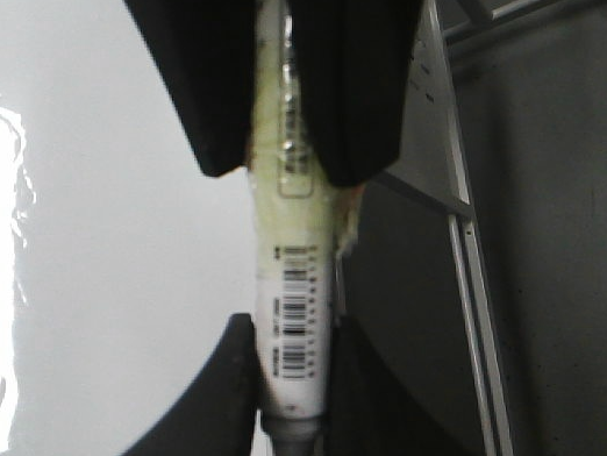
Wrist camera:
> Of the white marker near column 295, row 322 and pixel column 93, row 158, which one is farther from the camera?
Looks like pixel column 93, row 158.
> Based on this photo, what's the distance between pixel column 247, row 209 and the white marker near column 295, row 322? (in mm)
I get 192mm.
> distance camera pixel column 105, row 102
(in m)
About 0.293m from the camera.
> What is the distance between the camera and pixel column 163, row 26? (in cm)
The camera is 8.7cm from pixel column 163, row 26.
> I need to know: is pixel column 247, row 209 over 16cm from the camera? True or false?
True
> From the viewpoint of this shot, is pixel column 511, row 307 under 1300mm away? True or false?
True
